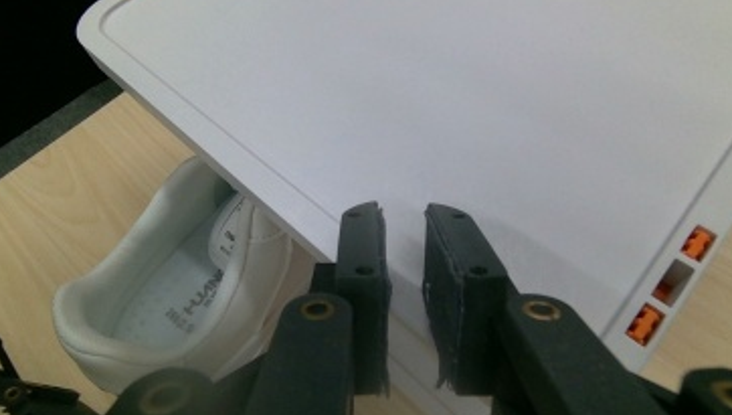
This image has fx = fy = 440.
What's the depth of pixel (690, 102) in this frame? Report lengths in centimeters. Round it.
I'd say 14 centimeters.
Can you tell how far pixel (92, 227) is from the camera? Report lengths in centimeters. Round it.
Somewhere near 35 centimeters.
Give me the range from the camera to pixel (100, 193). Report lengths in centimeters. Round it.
Roughly 37 centimeters.
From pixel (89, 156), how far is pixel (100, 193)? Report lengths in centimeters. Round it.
My estimate is 5 centimeters.
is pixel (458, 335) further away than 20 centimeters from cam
no
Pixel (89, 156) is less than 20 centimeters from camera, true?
no
